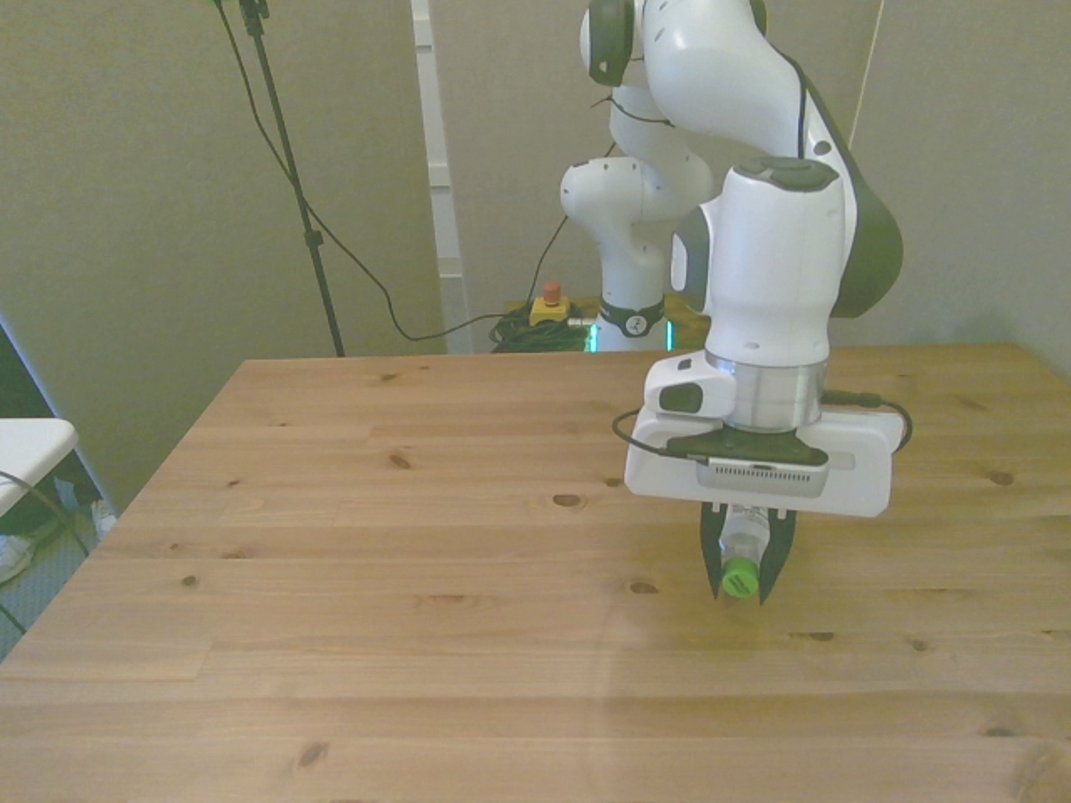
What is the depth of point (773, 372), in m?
0.44
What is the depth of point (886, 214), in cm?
50.3
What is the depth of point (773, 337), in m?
0.44
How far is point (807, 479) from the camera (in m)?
0.49
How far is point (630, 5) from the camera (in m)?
0.72
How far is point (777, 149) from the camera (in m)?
0.61
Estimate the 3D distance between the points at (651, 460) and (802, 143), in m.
0.31
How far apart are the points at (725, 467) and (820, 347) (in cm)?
11.6
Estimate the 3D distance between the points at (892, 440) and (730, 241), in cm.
18.7
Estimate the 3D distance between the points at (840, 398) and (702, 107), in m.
0.31
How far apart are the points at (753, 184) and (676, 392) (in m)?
0.15
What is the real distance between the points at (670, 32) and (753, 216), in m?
0.28
